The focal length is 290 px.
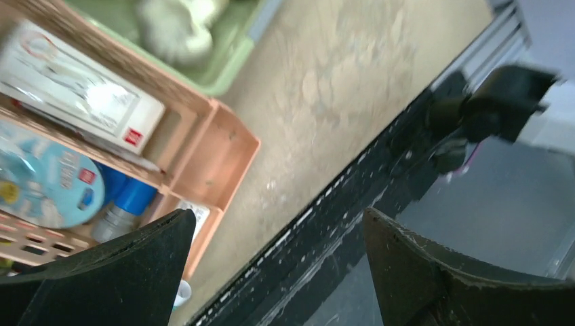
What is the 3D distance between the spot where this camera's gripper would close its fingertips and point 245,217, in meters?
0.21

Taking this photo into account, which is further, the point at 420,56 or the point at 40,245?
the point at 420,56

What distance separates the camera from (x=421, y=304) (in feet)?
0.27

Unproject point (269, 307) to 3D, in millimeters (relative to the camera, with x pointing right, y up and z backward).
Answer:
(-27, -176, -363)

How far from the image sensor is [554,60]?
21.55 inches

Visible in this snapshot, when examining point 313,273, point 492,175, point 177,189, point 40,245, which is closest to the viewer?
point 40,245

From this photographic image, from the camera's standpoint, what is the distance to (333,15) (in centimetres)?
38.6

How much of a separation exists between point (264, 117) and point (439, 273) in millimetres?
301

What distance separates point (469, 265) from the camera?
0.253 feet

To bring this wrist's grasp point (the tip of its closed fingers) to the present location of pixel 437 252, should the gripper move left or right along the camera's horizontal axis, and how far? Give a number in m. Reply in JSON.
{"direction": "right", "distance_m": 0.052}

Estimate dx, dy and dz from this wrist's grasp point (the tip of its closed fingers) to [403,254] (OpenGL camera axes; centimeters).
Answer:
(4.4, -0.5, 5.4)

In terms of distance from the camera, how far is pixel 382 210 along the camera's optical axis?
1.400 feet

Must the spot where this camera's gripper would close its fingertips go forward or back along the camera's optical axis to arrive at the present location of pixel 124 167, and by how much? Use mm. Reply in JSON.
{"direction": "forward", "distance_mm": 94}

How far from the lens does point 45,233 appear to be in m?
0.26

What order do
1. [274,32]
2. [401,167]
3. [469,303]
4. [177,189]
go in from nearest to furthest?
[469,303] → [177,189] → [274,32] → [401,167]

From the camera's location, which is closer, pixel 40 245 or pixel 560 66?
pixel 40 245

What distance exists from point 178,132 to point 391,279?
0.27 m

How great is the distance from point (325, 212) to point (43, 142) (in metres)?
0.30

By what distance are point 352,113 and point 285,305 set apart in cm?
26.9

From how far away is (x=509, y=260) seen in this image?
0.57 metres

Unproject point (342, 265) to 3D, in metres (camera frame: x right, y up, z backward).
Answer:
(0.070, -0.137, -0.403)

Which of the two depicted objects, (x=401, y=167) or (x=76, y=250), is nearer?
(x=76, y=250)

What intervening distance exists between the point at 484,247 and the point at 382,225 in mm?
542

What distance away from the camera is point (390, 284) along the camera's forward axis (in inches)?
4.18

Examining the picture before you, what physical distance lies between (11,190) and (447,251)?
31.3 cm

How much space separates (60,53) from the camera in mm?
219

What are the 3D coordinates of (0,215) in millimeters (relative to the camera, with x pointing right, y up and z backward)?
(-241, -41, -239)
